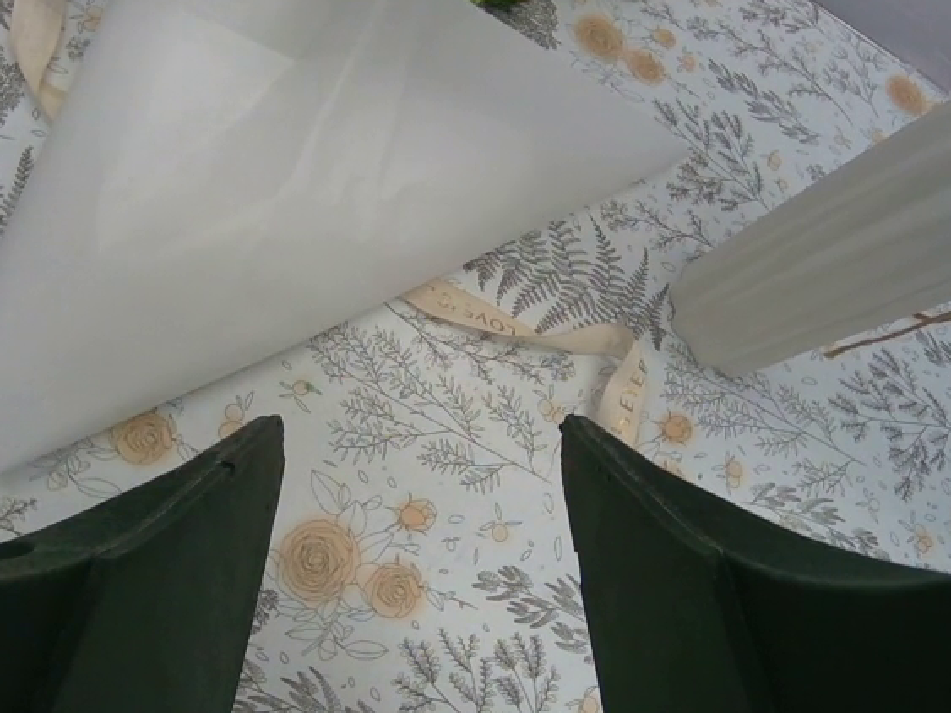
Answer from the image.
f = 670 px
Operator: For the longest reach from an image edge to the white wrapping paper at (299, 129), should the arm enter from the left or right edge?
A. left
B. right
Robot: B
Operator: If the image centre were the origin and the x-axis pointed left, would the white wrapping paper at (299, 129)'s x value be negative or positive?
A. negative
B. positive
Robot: B
